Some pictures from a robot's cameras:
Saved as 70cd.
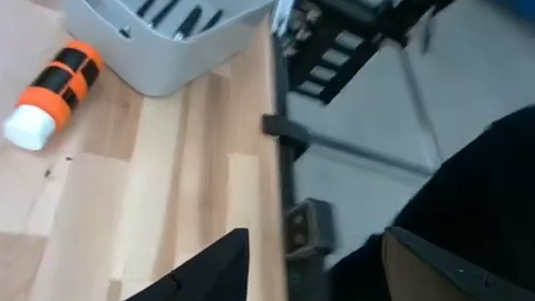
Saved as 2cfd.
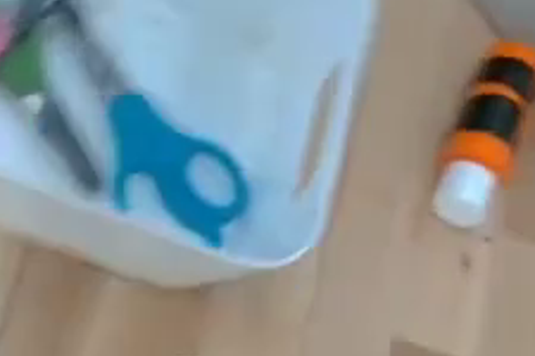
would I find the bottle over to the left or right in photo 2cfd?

right

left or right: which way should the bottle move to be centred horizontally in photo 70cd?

right

